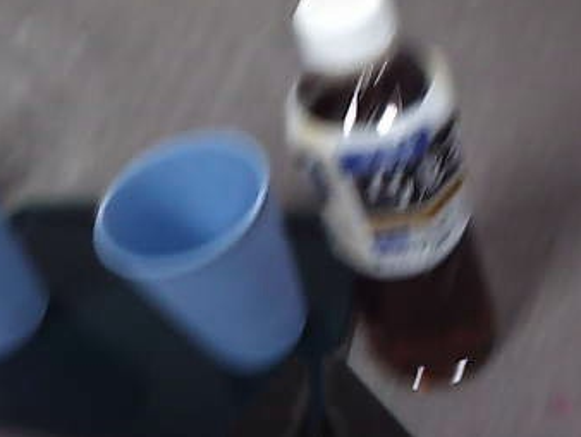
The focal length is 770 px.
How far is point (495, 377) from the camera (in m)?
0.38
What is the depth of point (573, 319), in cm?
38.6
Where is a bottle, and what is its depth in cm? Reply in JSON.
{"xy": [372, 117], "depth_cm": 24.7}
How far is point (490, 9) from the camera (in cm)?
56.4
